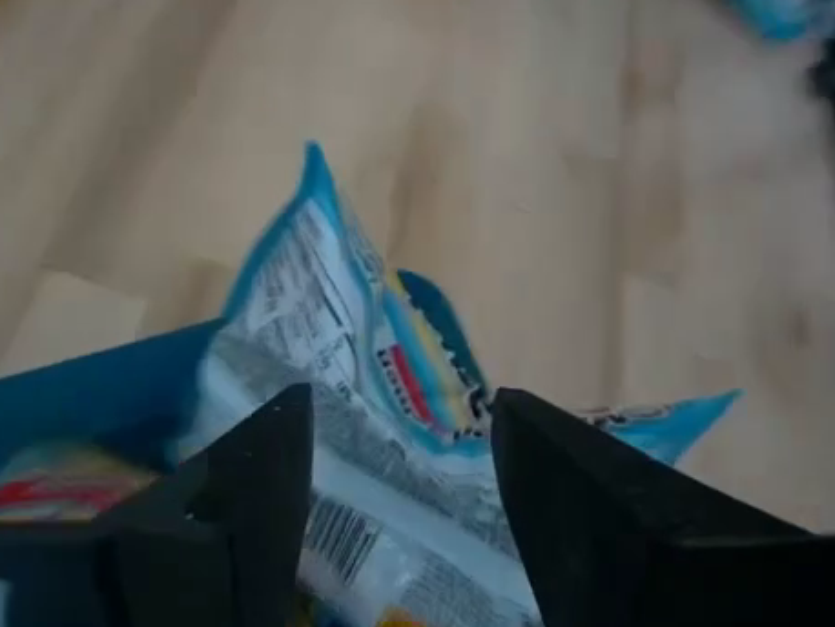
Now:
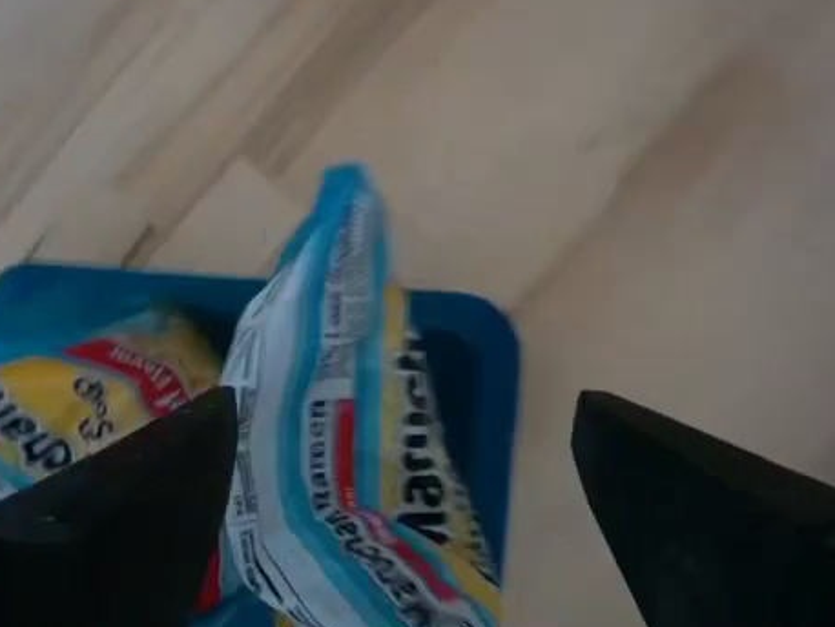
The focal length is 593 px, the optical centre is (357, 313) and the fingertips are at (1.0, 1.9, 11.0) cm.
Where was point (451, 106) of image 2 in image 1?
[244, 175]
